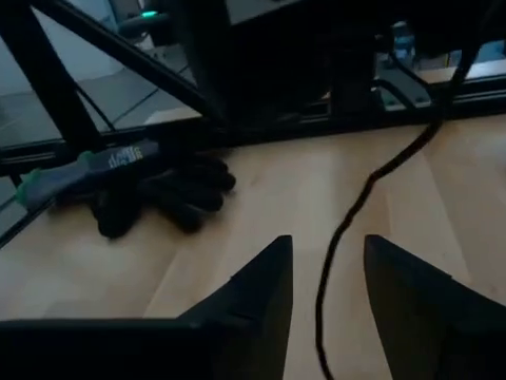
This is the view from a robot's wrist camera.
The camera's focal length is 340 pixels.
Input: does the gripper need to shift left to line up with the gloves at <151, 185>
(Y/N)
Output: Y.
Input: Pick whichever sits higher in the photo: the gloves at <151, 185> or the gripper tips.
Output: The gloves at <151, 185>.
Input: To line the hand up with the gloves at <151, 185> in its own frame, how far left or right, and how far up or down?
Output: 154 mm left, then 57 mm down.
